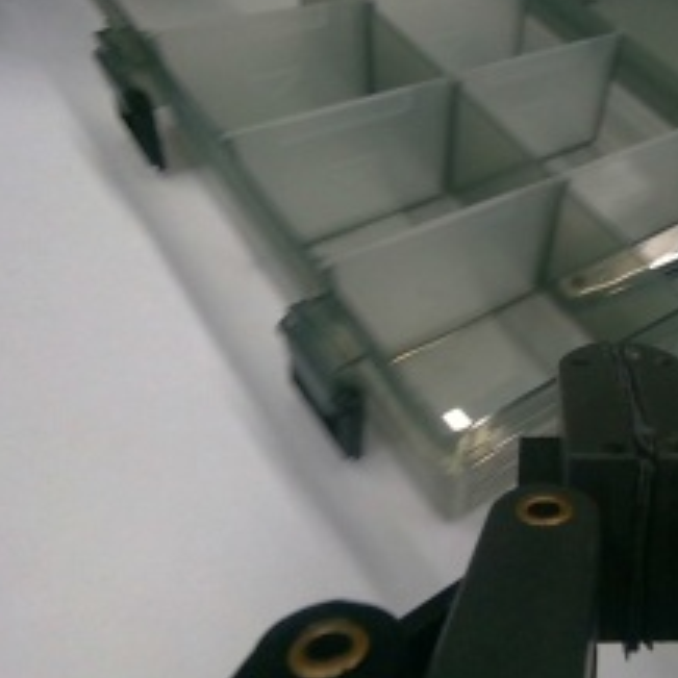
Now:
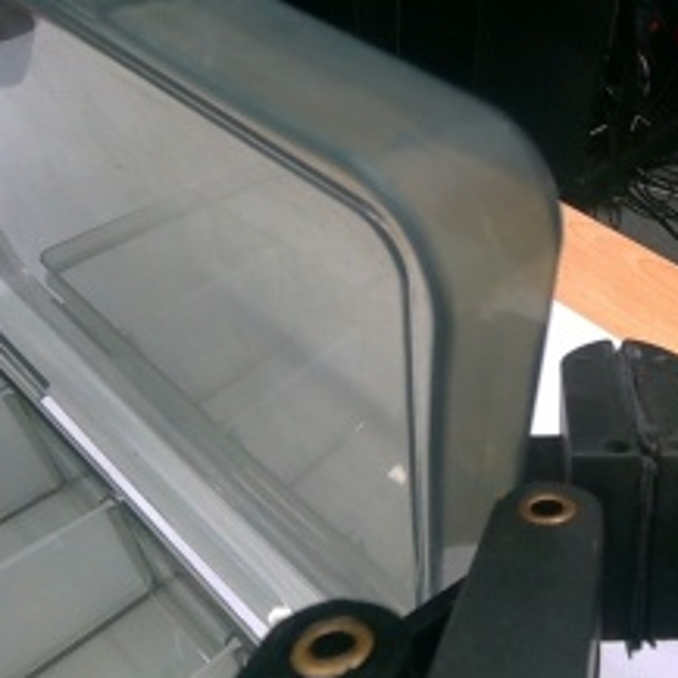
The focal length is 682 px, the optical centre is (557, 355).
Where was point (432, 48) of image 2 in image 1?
out of view
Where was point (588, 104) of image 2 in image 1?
out of view
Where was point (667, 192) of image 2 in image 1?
out of view
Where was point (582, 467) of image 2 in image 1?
on the gripper
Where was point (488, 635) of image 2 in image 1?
on the gripper
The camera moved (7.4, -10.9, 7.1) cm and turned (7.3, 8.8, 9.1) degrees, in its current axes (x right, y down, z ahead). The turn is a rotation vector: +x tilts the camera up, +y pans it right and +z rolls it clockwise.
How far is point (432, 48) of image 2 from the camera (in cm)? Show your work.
Same point in image 1: out of view, so can't triangulate
Depth ≈ 139.4 cm
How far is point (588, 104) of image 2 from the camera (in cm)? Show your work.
Same point in image 1: out of view, so can't triangulate
Depth ≈ 142.2 cm
